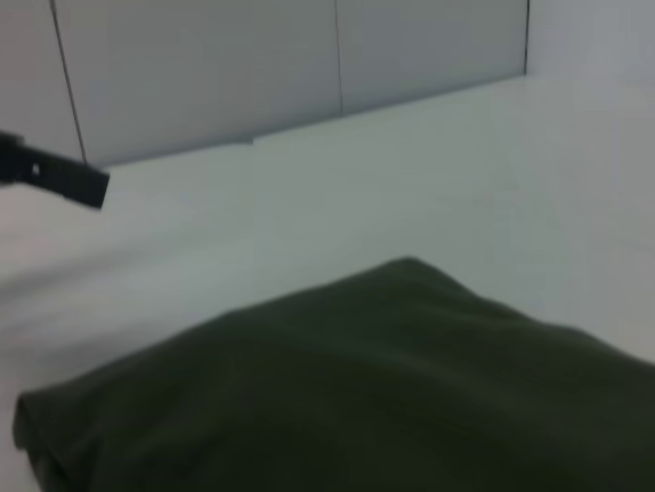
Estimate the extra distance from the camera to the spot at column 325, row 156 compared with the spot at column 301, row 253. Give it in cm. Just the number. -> 29.1
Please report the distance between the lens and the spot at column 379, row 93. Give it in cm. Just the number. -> 109.5
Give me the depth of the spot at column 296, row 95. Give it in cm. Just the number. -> 100.0
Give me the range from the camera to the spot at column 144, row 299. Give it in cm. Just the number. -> 48.6
